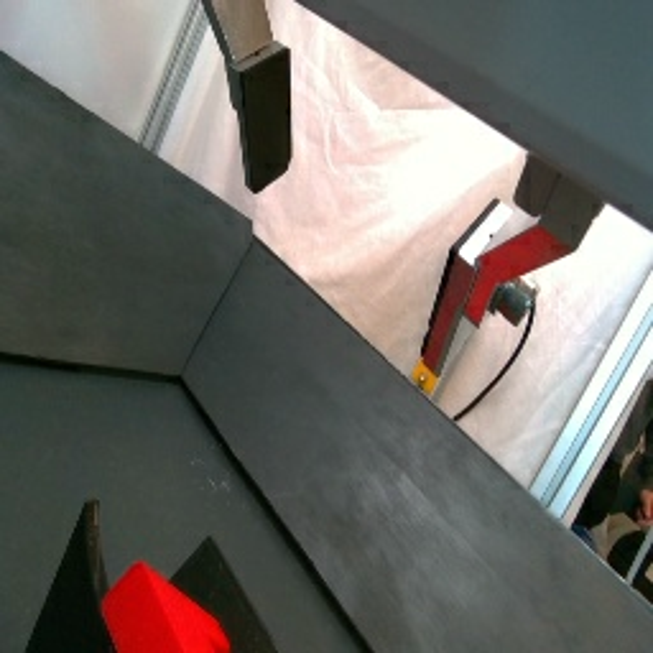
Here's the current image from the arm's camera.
Q1. How much extra depth does pixel (42, 47) have over pixel (644, 286)? Measure in cm. No need to be exact. Leave out the unit.
A1. 31

Q2. How much extra depth does pixel (371, 521) have over pixel (529, 85)? Measure in cm. No need to be exact. Leave out the unit.
A2. 32

Q3. How much extra depth does pixel (388, 378) have over pixel (427, 616)? Measure in cm. No need to be exact. Leave out the unit.
A3. 14

Q4. From where this photo was taken, how far away is pixel (337, 419)? Measure in cm. No need to be exact. Leave out the unit.
A4. 45

Q5. What is the true 3D distance from pixel (337, 419) to pixel (42, 47)? Measure in cm. No need to be exact. Leave out the unit.
A5. 80

